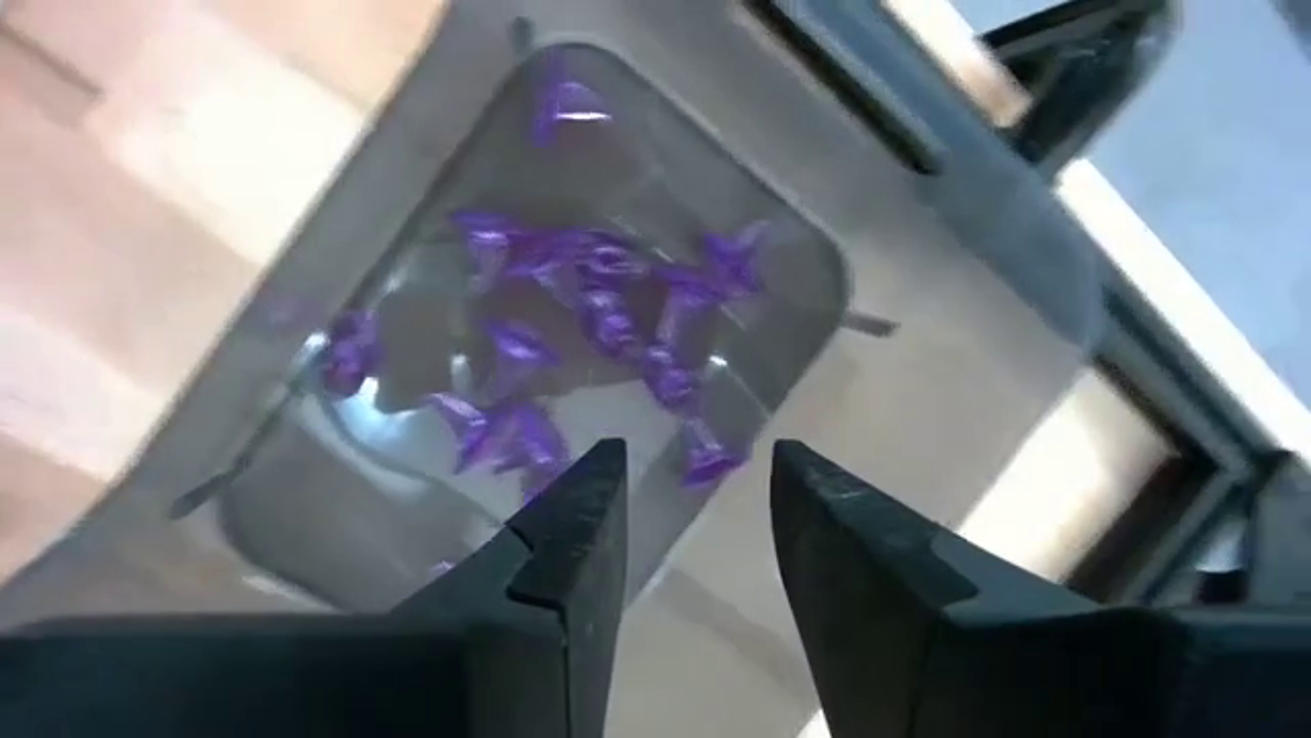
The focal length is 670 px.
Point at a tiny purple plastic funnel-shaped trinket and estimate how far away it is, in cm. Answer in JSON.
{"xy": [711, 460], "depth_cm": 20.1}
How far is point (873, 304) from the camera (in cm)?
20.2
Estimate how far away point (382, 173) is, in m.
0.178
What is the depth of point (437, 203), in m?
0.181
